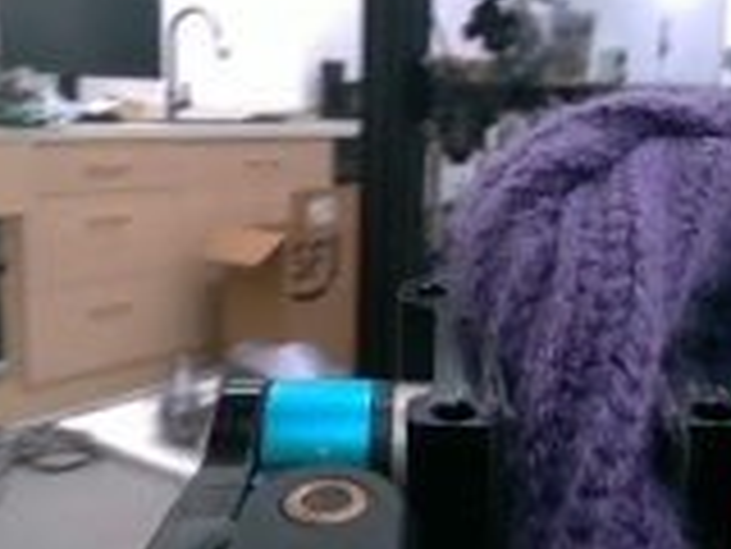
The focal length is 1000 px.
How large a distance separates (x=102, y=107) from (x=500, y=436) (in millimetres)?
3484

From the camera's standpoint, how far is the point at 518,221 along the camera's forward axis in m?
0.10

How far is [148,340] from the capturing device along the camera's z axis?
3.28m

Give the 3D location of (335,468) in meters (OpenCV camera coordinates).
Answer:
(-0.002, 0.016, 0.079)

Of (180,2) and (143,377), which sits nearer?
(143,377)

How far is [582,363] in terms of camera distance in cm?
8.6

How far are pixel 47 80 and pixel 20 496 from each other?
56.60 inches

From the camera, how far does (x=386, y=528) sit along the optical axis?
71 millimetres

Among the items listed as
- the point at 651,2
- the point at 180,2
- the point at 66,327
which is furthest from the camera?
the point at 651,2

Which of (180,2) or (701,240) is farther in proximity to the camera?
(180,2)

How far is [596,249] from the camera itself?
0.301 ft

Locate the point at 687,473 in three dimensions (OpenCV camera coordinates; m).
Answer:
(0.028, 0.017, 0.084)

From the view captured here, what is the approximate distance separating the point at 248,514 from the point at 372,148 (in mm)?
1477

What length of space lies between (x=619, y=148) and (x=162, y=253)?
3.25 meters

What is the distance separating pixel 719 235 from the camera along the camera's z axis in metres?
0.10

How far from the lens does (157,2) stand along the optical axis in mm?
3593

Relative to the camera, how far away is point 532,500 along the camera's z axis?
0.08 meters

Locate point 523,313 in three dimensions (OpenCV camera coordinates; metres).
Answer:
(0.015, 0.004, 0.093)

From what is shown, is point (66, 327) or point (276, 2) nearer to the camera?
point (66, 327)

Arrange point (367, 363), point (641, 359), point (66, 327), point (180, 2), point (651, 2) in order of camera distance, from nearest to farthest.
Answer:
1. point (641, 359)
2. point (367, 363)
3. point (66, 327)
4. point (180, 2)
5. point (651, 2)

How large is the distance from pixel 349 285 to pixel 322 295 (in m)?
0.12

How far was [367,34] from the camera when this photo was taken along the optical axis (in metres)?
1.52
